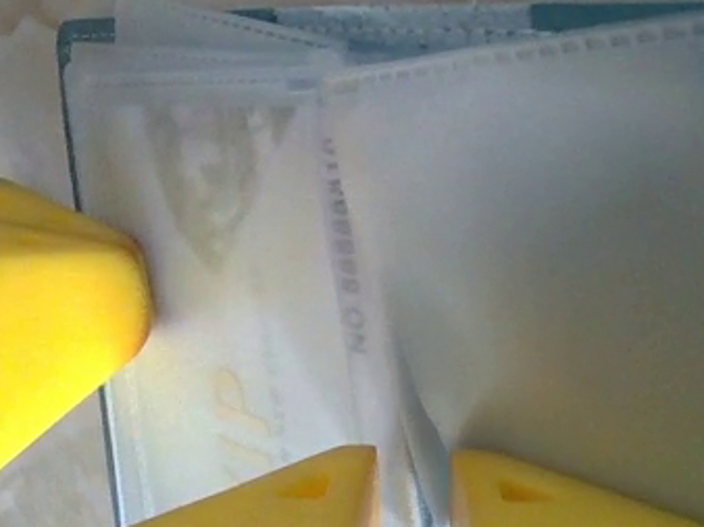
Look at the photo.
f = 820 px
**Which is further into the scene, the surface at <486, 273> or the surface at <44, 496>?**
The surface at <44, 496>.

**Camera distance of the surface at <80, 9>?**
5.6 inches.

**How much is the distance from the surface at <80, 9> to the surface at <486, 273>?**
3.9 inches.

